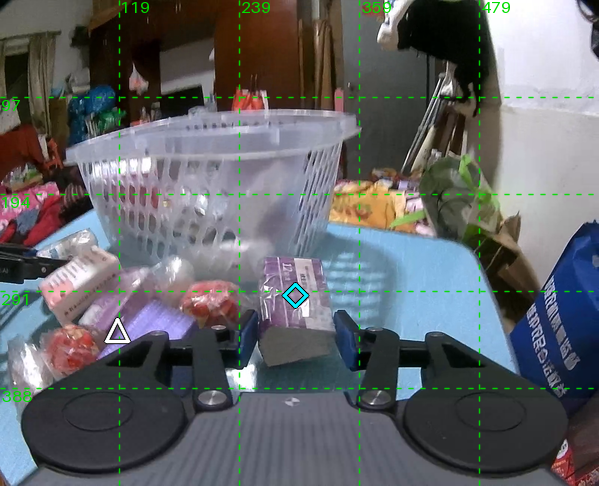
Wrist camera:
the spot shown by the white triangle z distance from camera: 148mm.
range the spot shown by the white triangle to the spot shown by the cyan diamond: 120mm.
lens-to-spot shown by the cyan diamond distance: 139mm.
